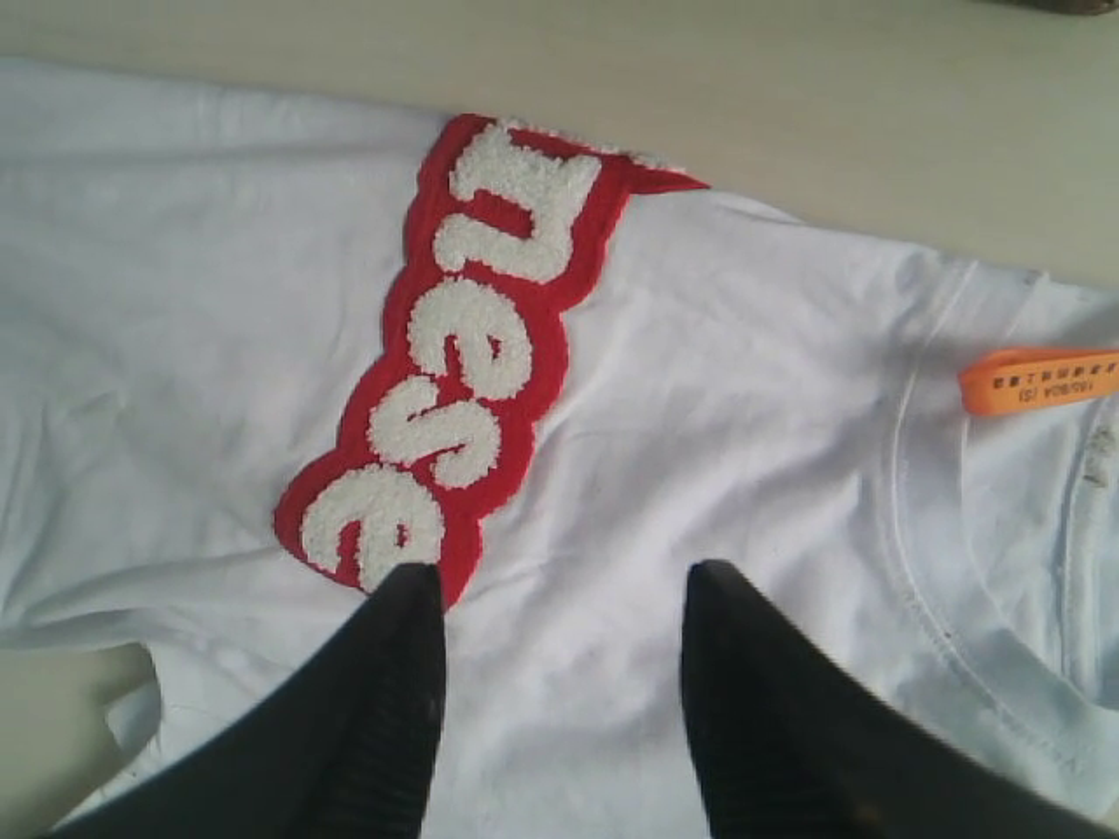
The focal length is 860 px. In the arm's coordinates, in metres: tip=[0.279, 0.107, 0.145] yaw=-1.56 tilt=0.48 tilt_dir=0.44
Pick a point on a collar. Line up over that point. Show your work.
Collar: at (929, 507)
Where the gripper would land: (654, 534)
Error right in the picture: about 0.078 m
Error up in the picture: about 0.010 m
Picture right, in the arm's axes = (cos(yaw), sin(yaw)) = (cos(-1.56), sin(-1.56)) = (0.011, -1.000)
Picture up, in the arm's axes = (-sin(yaw), cos(yaw)) = (1.000, 0.011)
Move = error right * picture right + error up * picture up = 0.078 * (0.011, -1.000) + 0.010 * (1.000, 0.011) = (0.011, -0.078) m
Target = tip + move = (0.279, 0.107) + (0.011, -0.078) = (0.290, 0.029) m
Length of the move = sqrt(0.011^2 + (-0.078)^2) = 0.079 m
Lined up before the move (within 0.02 m)? 0.079 >= 0.02, so no
